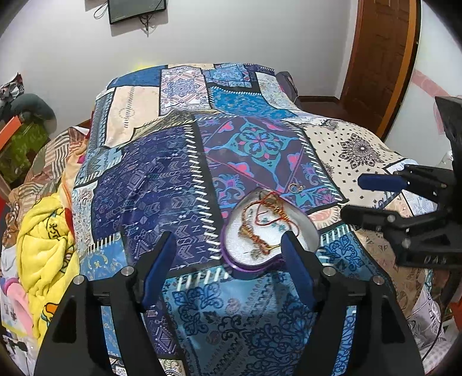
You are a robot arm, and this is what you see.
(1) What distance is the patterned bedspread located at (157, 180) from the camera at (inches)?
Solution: Roughly 9.6 inches.
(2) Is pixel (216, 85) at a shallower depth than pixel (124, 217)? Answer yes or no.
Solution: No
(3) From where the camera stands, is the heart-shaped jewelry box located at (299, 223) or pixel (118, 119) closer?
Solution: Looks like the heart-shaped jewelry box located at (299, 223).
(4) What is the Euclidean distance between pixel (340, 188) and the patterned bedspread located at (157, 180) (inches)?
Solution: Looks like 11.5 inches.
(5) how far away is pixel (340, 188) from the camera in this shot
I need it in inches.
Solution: Pixel (340, 188) sits about 10.7 inches away.
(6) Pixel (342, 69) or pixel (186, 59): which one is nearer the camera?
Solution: Pixel (186, 59), I think.
